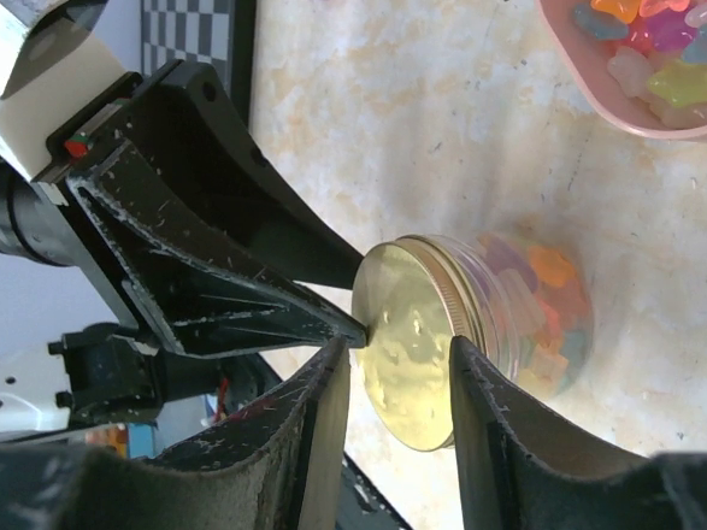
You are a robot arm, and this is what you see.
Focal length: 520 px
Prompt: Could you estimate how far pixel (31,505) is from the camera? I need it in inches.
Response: around 1.3 in

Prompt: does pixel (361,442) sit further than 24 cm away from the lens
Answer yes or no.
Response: yes

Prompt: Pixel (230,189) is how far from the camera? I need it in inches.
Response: around 9.0 in

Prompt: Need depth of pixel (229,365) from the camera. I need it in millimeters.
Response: around 542 mm

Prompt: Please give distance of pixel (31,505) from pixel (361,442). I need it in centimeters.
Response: around 35.0 cm

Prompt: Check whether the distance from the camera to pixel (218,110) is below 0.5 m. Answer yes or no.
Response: yes

